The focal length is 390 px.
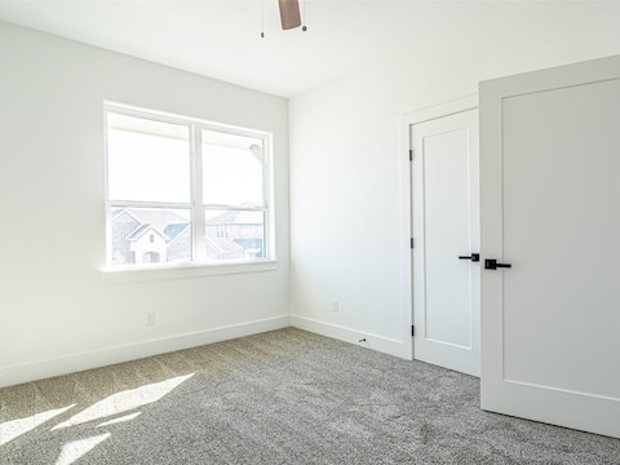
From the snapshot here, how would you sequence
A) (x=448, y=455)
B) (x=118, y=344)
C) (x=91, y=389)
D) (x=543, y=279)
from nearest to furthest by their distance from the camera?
(x=448, y=455) → (x=543, y=279) → (x=91, y=389) → (x=118, y=344)

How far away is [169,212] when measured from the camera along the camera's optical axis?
155 inches

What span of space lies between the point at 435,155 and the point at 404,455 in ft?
7.66

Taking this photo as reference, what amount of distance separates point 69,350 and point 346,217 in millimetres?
2843

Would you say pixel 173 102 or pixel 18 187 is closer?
pixel 18 187

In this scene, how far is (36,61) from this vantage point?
10.2ft

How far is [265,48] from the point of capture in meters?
3.51

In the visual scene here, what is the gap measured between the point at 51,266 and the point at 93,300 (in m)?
0.45

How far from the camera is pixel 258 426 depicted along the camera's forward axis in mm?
2370

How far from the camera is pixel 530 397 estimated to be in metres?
2.46

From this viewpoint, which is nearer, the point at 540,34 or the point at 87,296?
the point at 540,34

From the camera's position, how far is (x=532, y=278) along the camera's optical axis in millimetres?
2466

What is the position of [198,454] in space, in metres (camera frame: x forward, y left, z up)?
(2.08, 0.60, -1.18)

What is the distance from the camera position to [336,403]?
2.70 meters

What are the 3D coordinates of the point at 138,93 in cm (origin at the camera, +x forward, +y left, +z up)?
(366, 161, 131)

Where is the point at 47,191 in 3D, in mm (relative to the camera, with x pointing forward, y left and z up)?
(3157, 2153, 333)

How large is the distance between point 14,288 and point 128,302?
0.89 meters

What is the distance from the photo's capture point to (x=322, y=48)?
3.54m

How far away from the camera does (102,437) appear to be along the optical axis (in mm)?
2234

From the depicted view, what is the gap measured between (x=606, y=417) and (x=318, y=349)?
2.29 metres

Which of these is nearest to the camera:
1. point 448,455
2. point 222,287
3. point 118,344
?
point 448,455

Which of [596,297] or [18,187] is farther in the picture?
[18,187]

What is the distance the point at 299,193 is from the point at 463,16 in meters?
2.46
